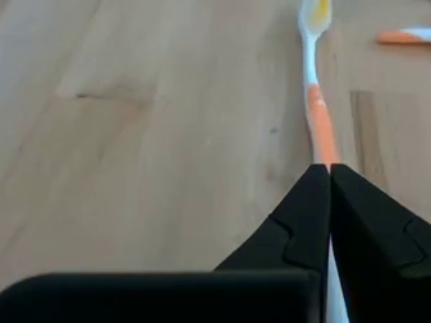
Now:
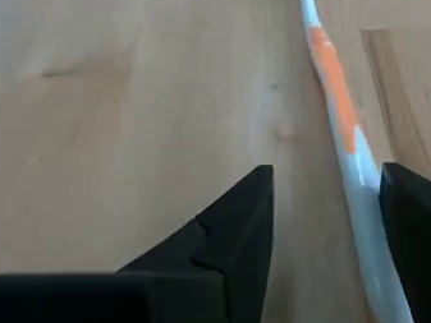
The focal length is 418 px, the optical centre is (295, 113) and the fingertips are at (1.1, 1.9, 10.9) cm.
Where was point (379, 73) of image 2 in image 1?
[360, 132]
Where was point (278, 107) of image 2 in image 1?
[274, 150]
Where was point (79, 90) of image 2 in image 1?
[108, 114]
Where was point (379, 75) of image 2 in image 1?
[360, 134]
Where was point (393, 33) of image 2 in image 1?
[376, 97]
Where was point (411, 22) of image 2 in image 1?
[392, 88]
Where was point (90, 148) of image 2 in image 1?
[114, 168]
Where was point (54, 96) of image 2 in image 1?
[86, 117]
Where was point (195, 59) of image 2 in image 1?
[208, 98]
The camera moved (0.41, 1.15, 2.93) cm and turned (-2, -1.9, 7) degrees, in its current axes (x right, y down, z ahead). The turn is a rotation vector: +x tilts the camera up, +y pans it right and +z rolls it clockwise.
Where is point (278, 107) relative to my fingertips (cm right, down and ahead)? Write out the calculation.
Match in image 1: (274, 150)
Lens distortion: small
Corrected for the turn = (274, 150) rotated by (2, 1.9, -7) degrees = (292, 137)
Parallax in y = 137 - 107 = 30 px
Pixels from centre = 137 - 113 = 24 px
Depth = (focal length * move down - pixels from centre * move ahead) / parallax = (418 * 1.15 - 24 * 2.93) / 30 = (480.7 - 70.32) / 30 = 410.38 / 30 = 13.7 cm
Right of the camera = (x - centre x) * depth / focal length = (278 - 295) * 13.7 / 418 = -0.6 cm
Down from the camera = (y - centre y) * depth / focal length = (107 - 113) * 13.7 / 418 = -0.2 cm
Offset = (right, down, depth) - fingertips = (-0.6, -0.2, 13.7) - (1.1, 1.9, 10.9) = (-1.7, -2.1, 2.8) cm
Would the fingertips close on that exact spot? no
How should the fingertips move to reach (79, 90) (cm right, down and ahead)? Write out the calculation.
Match in image 1: (108, 114)
Lens distortion: small
Corrected for the turn = (108, 114) rotated by (2, 1.9, -7) degrees = (125, 121)
Parallax in x = 125 - 79 = 46 px
Pixels from centre = 125 - 295 = -170 px
Depth = (focal length * move right - pixels from centre * move ahead) / parallax = (418 * 0.41 - (-170) * 2.93) / 46 = (171.38 - (-498.1)) / 46 = 669.48 / 46 = 14.6 cm
Right of the camera = (x - centre x) * depth / focal length = (79 - 295) * 14.6 / 418 = -7.5 cm
Down from the camera = (y - centre y) * depth / focal length = (90 - 113) * 14.6 / 418 = -0.8 cm
Offset = (right, down, depth) - fingertips = (-7.5, -0.8, 14.6) - (1.1, 1.9, 10.9) = (-8.6, -2.7, 3.7) cm
Would the fingertips close on that exact spot? no
